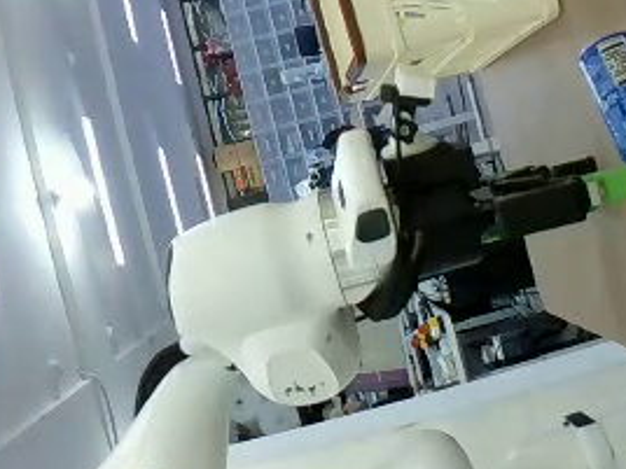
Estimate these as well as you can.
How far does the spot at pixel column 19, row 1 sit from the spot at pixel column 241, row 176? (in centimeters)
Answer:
182.7 centimeters
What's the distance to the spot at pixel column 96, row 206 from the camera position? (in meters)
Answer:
4.865 meters
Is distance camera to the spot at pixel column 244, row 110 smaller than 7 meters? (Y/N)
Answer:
Y
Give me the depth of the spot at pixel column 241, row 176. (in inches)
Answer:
215.7 inches
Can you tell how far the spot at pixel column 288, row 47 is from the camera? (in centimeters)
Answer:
532.5 centimeters
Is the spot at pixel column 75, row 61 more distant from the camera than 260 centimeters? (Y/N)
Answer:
Y
